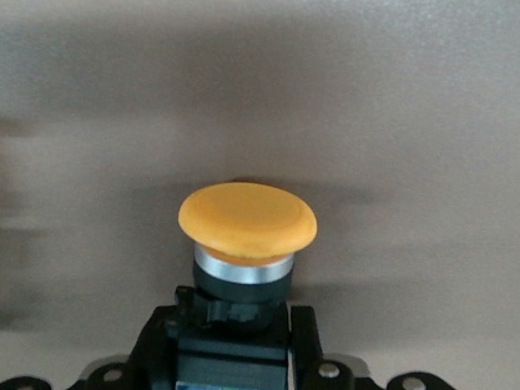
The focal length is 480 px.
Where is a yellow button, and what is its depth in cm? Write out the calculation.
Location: (243, 219)
Opposite edges: (178, 220), (316, 220)
Size in the image = 316 − 178 = 138 px
Actual size ≈ 3.9 cm
Distance from the camera = focal length × actual size ÷ size in the image = 480 × 3.9 ÷ 138 = 13.6 cm
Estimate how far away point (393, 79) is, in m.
0.14
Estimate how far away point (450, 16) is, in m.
0.14
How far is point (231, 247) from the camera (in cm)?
12.9
